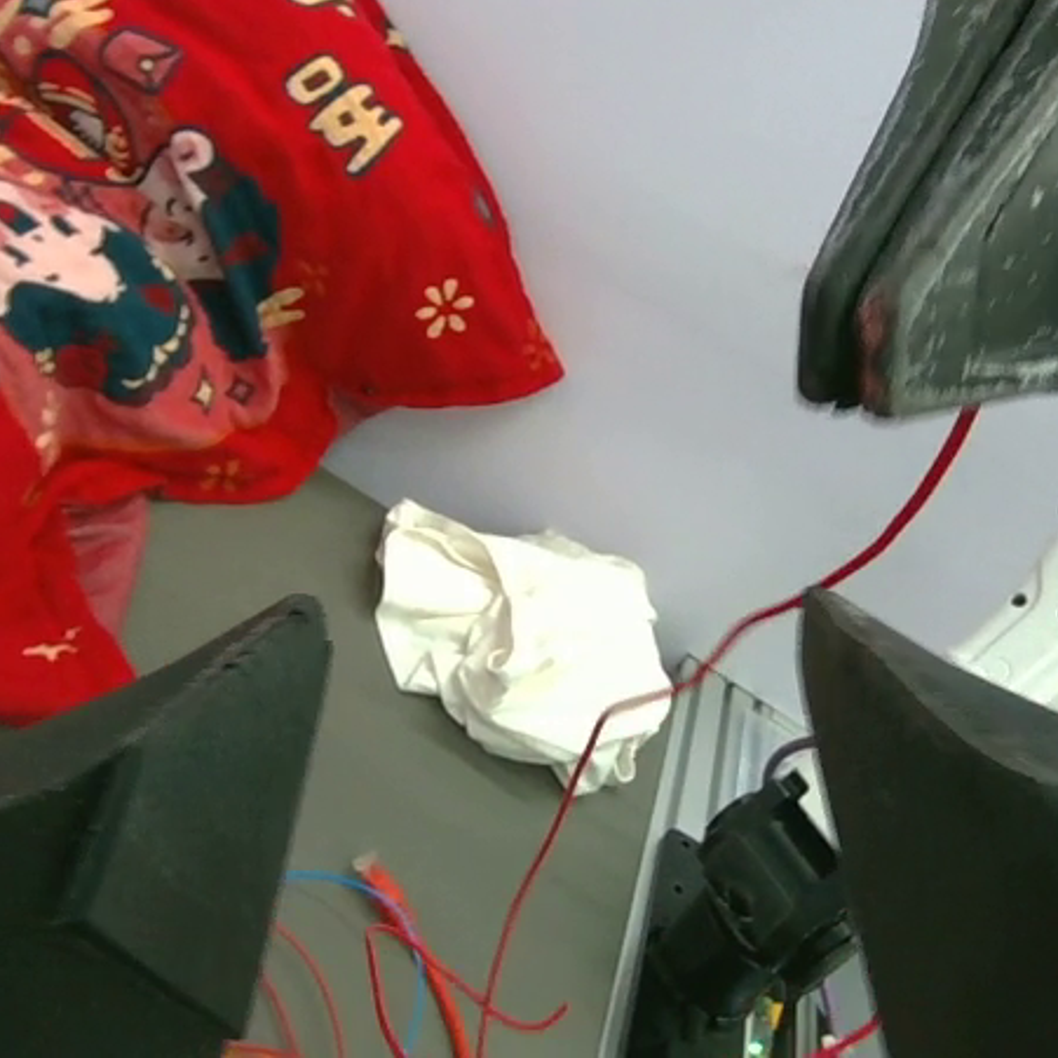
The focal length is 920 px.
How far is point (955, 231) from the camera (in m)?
0.083
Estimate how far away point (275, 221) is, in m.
0.623
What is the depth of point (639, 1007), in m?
0.494
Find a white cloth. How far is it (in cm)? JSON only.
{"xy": [519, 639], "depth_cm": 60.6}
